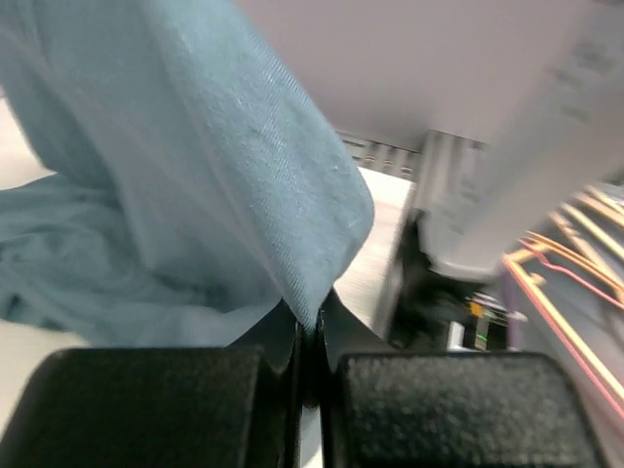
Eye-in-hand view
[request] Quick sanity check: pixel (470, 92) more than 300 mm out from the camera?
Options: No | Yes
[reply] Yes
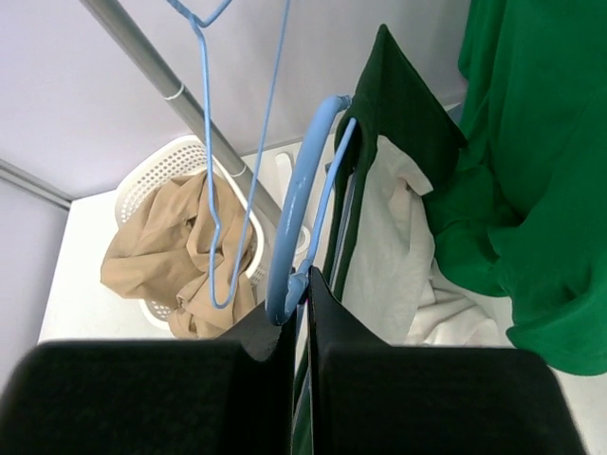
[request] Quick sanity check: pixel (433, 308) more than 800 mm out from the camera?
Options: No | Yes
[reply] No
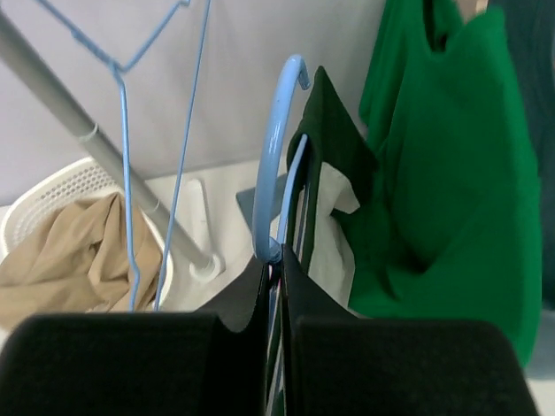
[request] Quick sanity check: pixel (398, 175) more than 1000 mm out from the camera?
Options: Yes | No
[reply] No
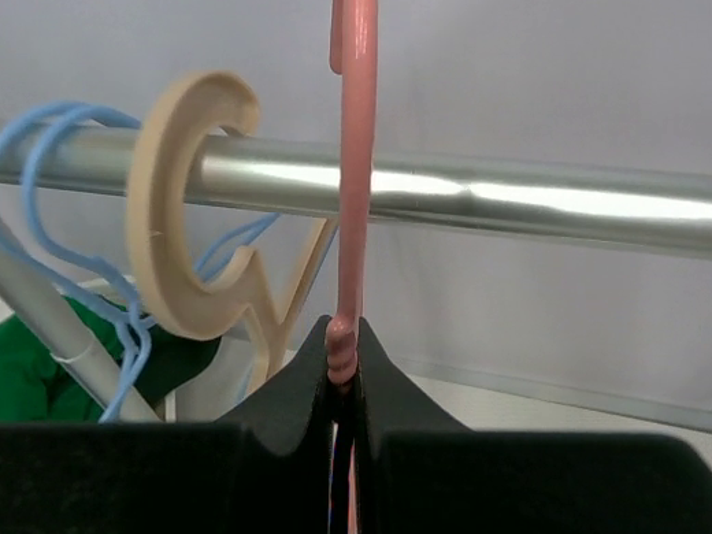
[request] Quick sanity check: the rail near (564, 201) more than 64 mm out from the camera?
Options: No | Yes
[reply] Yes
